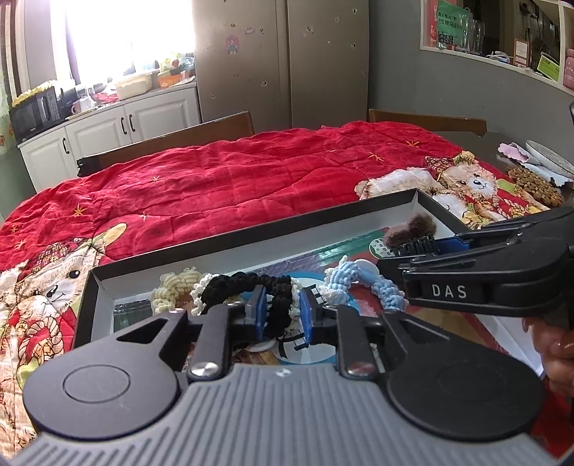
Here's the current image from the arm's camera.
farther target (the brown furry hair clip at pixel (413, 229), the red teddy-bear quilt at pixel (233, 179)) ... The red teddy-bear quilt
the spot at (125, 165) observed depth ... 0.410 m
the light blue scrunchie at pixel (387, 287) observed depth ... 0.178 m
true distance the red teddy-bear quilt at pixel (233, 179) to the spot at (348, 70) ... 1.222 m
spatial distance the light blue scrunchie at pixel (387, 287) to the shallow black box at pixel (251, 235) ... 0.112 m
the brown furry hair clip at pixel (413, 229) ↔ the cream scrunchie at pixel (176, 287) distance ... 0.182 m
